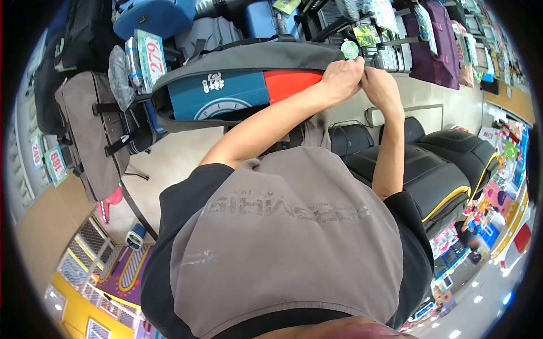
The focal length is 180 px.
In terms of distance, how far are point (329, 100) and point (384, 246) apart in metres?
0.269

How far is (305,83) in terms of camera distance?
14.73 inches

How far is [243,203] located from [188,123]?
0.295m

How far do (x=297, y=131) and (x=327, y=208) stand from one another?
237 millimetres

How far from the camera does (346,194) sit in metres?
0.232

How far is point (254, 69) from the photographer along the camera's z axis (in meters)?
0.340

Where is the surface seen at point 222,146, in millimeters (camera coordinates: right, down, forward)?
(-84, -36, 275)

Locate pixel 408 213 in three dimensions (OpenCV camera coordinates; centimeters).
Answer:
(25.0, 8.3, 24.5)

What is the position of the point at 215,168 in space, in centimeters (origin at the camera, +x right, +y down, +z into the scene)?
(-8.8, -0.1, 25.4)

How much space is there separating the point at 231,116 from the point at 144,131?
0.705 meters

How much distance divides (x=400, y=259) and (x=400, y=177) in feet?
0.776

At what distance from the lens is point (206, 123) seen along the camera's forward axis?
1.273ft

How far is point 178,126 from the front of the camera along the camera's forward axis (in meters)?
0.380

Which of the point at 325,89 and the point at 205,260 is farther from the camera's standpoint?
the point at 325,89

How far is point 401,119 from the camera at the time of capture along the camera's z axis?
286mm

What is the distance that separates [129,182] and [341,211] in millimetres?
2362

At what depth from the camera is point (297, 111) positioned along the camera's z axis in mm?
304

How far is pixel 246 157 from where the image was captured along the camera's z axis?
1.007 ft

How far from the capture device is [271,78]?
0.369 metres
